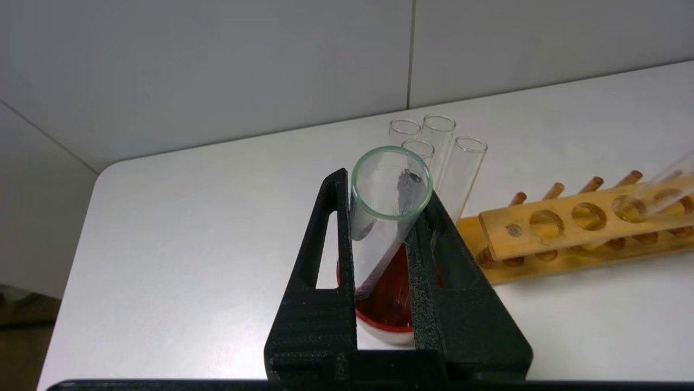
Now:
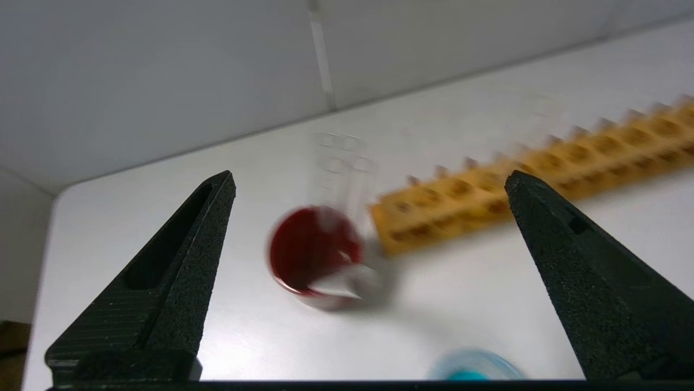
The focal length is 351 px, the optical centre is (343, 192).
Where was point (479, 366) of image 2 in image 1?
out of view
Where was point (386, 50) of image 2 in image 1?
[486, 39]
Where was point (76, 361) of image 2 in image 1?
on the gripper
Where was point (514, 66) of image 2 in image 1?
[630, 73]
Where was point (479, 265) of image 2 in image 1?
[587, 311]
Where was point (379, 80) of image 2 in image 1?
[468, 76]
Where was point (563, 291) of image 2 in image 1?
on the gripper
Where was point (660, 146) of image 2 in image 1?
out of view
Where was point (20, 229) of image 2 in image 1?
[59, 205]
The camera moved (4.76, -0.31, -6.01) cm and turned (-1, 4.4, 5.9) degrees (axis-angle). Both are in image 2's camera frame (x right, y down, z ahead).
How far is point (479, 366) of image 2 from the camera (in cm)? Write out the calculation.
Same point in image 1: out of view, so can't triangulate
Depth ~ 32.0 cm
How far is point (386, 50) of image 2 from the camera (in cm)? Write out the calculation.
Same point in image 1: (486, 39)
Lens distortion: small
Corrected for the turn = (486, 39) rotated by (1, -4.4, -5.9) degrees = (440, 23)
Parallax in x = 440 - 386 = 54 px
Pixels from centre = 440 - 343 = 97 px
Depth = (focal length * move right - pixels from centre * move ahead) / parallax = (351 * 4.76 - 97 * (-6.01)) / 54 = (1670.76 - (-582.97)) / 54 = 2253.73 / 54 = 41.7 cm
